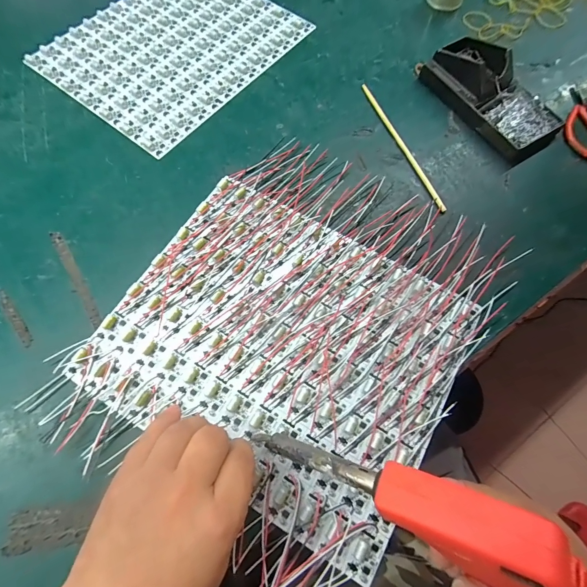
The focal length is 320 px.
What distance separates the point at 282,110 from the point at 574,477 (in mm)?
1463

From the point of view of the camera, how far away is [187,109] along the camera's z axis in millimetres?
386

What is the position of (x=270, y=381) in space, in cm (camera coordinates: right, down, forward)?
(-1.9, 7.5, 27.8)

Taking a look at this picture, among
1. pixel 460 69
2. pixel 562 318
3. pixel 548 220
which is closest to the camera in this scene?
pixel 548 220

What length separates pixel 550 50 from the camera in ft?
1.433

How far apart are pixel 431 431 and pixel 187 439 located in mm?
190

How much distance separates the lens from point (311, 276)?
1.025 ft

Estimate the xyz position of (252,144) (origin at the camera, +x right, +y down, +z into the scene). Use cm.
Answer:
(-4.7, -17.1, 37.2)

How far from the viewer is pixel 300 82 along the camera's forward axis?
41.0cm

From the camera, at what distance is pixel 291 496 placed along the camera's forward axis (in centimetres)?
24.9

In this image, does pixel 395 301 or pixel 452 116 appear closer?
pixel 395 301

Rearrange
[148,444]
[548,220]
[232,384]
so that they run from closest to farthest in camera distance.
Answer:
[148,444], [232,384], [548,220]

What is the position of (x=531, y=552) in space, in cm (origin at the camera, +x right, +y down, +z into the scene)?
(10.2, 11.1, 14.0)

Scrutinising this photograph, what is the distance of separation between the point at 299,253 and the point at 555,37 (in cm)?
48.9

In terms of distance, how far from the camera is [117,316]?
0.295 metres

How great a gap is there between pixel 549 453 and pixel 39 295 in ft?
4.979

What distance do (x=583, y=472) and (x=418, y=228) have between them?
1.283m

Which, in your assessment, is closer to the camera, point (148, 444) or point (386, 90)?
point (148, 444)

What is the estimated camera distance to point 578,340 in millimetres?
979

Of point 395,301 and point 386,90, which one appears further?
point 386,90

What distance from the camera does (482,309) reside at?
304 mm

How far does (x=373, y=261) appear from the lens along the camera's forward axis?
31.6cm

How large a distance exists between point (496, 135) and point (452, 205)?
107 millimetres
